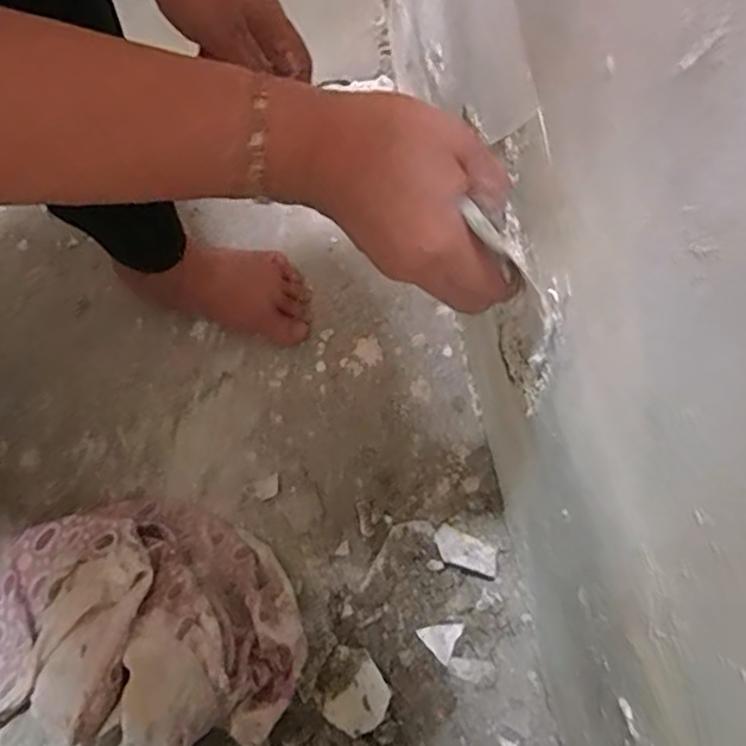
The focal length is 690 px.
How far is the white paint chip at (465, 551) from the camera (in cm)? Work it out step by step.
Opposite edges: (433, 537), (497, 567)
True span ~ 5.8 cm
Span in pixels = sqrt((497 - 433)**2 + (567 - 537)**2) = 71 px
Depth = focal length * true span / span in pixels = 690 * 5.8 / 71 = 56.4 cm
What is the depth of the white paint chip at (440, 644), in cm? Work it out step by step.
Opposite edges: (416, 632), (463, 632)
True span ~ 3.7 cm
Span in pixels = 463 - 416 = 47 px
Depth = focal length * true span / span in pixels = 690 * 3.7 / 47 = 54.3 cm
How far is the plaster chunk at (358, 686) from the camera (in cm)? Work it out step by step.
Opposite edges: (353, 647), (353, 738)
True span ~ 7.0 cm
Span in pixels = 738 - 647 = 91 px
Depth = focal length * true span / span in pixels = 690 * 7.0 / 91 = 53.1 cm
